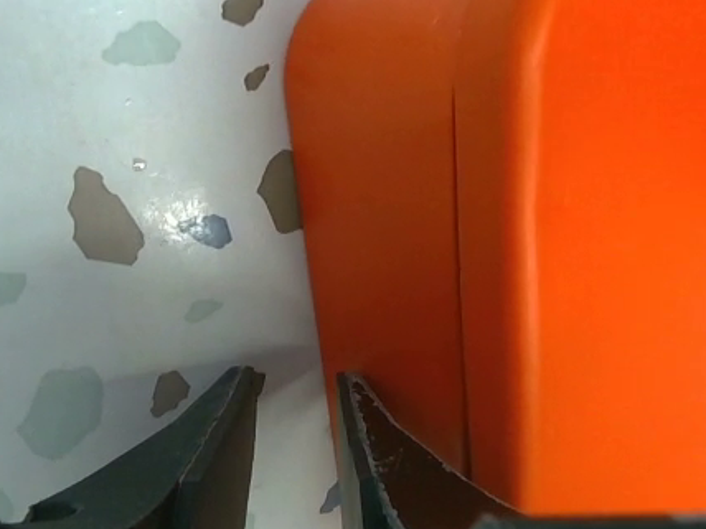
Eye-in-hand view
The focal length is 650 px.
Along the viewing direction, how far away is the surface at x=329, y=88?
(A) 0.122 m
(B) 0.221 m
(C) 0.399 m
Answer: (A) 0.122 m
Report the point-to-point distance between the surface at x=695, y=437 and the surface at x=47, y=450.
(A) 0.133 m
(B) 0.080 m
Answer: (A) 0.133 m
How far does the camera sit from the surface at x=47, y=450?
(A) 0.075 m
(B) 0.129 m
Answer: (B) 0.129 m
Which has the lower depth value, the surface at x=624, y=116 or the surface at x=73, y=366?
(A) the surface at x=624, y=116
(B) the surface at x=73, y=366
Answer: (A) the surface at x=624, y=116
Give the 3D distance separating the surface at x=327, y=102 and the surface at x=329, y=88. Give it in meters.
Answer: 0.003 m.
